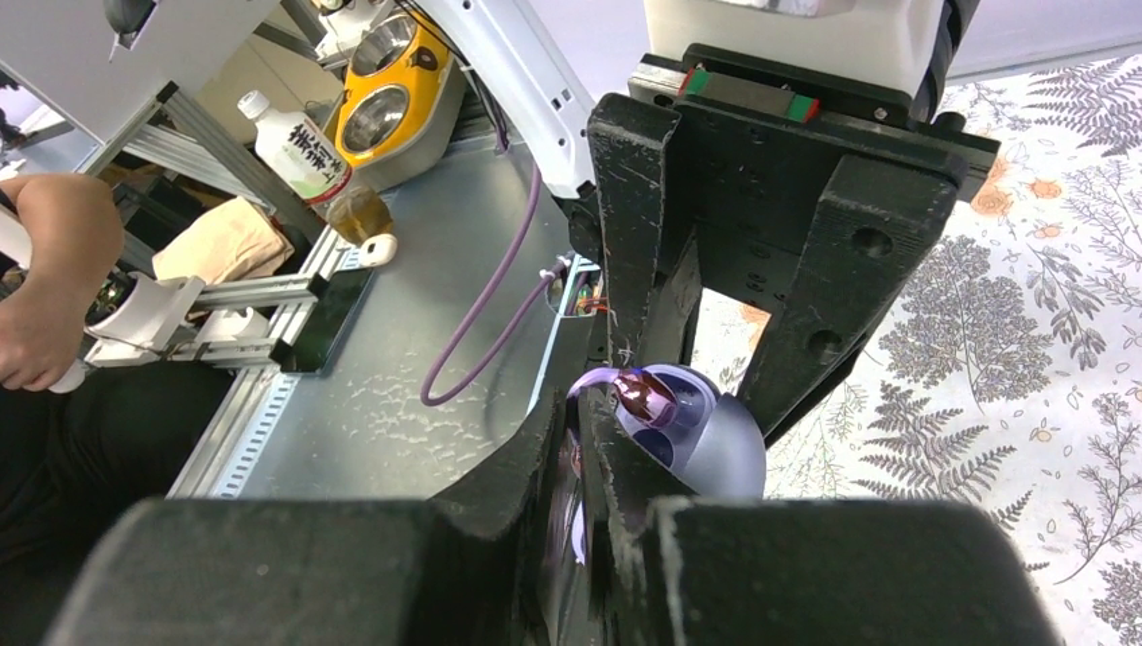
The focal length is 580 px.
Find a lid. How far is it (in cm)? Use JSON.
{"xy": [251, 104], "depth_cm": 65.0}
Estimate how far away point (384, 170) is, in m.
0.836
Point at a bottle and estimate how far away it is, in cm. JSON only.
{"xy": [295, 148], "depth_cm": 68.0}
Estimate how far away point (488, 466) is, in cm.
9.3
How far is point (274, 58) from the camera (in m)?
2.194
